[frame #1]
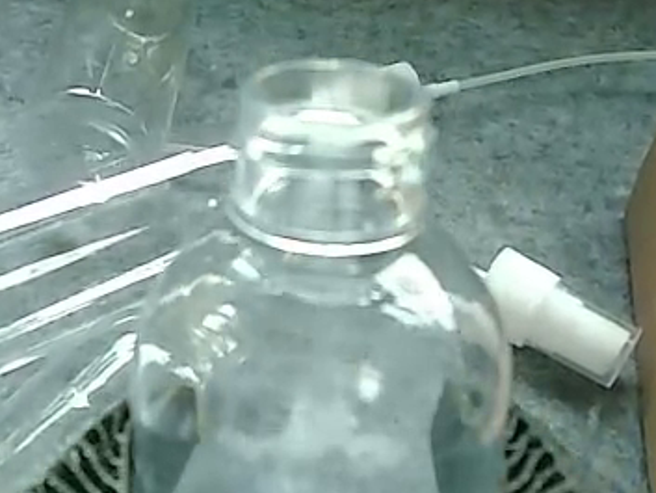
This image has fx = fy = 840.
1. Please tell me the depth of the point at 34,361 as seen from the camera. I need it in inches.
8.7
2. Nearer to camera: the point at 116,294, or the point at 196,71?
point at 116,294
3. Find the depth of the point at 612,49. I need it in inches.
13.3
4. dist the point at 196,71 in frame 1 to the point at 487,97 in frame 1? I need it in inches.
4.2
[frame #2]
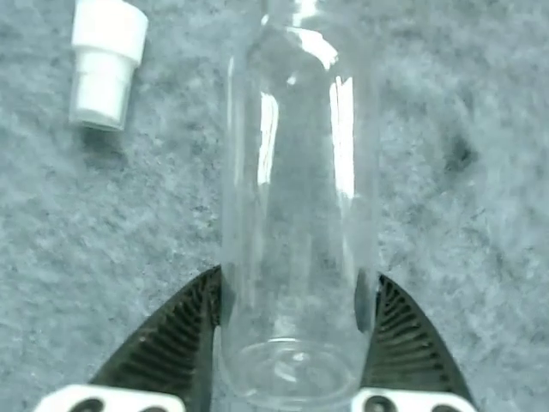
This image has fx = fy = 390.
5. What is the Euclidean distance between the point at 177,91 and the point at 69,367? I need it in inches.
4.3
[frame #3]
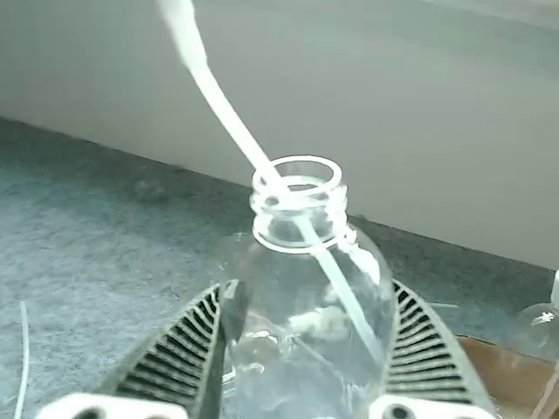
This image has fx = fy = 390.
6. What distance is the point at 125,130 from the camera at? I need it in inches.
21.2
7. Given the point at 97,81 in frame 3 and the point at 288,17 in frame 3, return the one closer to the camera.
point at 288,17 in frame 3
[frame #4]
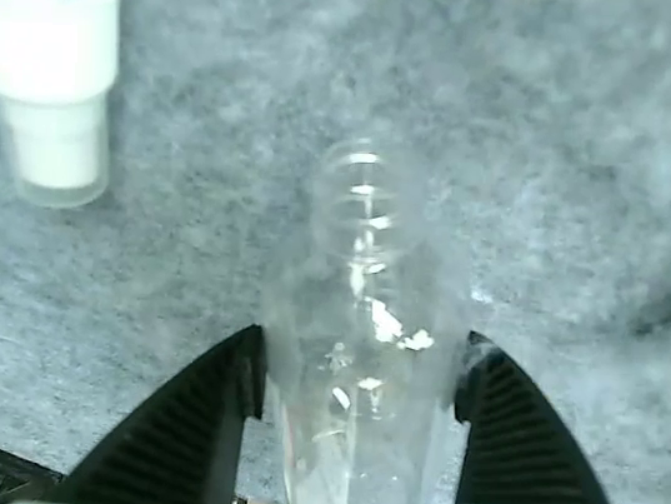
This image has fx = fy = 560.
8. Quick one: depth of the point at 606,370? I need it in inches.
5.8
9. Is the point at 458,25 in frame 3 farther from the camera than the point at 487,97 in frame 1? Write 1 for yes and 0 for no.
1
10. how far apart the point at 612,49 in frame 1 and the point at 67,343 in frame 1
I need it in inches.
9.4
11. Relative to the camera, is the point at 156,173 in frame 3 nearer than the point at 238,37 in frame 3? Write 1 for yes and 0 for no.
0
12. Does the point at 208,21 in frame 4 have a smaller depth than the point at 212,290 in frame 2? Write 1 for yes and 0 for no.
1
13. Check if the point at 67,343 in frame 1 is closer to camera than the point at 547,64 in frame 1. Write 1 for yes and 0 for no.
1
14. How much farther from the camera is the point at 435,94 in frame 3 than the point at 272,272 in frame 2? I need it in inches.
10.8
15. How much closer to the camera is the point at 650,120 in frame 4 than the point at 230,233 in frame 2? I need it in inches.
1.7
